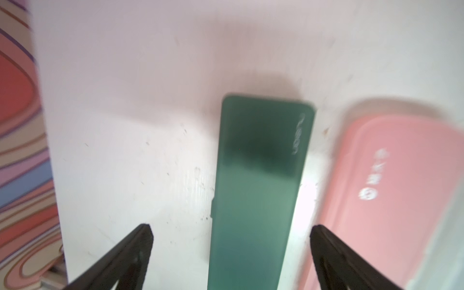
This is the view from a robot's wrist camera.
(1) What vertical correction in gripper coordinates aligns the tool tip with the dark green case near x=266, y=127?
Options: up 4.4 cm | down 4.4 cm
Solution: up 4.4 cm
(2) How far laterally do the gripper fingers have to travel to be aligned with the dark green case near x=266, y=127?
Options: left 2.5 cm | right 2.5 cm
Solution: right 2.5 cm
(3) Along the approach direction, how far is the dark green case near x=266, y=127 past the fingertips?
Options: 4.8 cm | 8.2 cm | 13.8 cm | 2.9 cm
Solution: 4.8 cm
